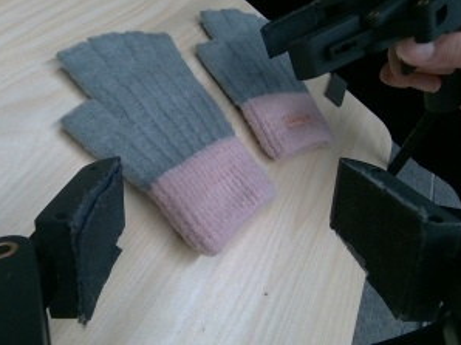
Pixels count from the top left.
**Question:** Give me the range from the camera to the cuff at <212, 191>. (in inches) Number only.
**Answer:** 7.8

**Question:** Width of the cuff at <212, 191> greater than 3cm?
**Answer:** Yep.

